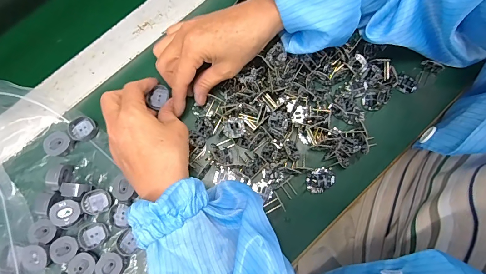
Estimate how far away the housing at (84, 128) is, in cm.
35.5
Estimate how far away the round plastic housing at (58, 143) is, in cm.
35.0
